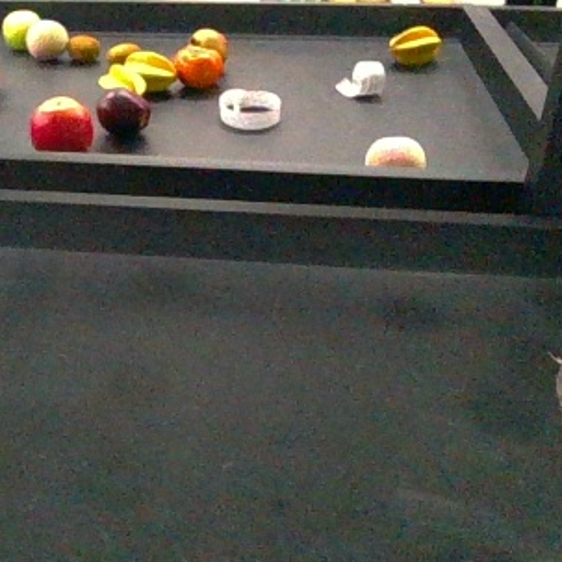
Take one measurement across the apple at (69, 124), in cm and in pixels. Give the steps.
Real size ≈ 8.9 cm
Opposite edges: (30, 124), (91, 124)
Size in the image = 91 − 30 = 61 px
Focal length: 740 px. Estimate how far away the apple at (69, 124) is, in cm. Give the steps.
Depth = focal length × real size ÷ size in the image = 740 × 8.9 ÷ 61 = 108.0 cm
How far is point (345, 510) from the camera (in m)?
0.59
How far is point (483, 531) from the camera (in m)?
0.57
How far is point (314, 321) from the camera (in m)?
0.78
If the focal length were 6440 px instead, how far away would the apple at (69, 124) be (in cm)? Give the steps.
Depth = focal length × real size ÷ size in the image = 6440 × 8.9 ÷ 61 = 939.6 cm
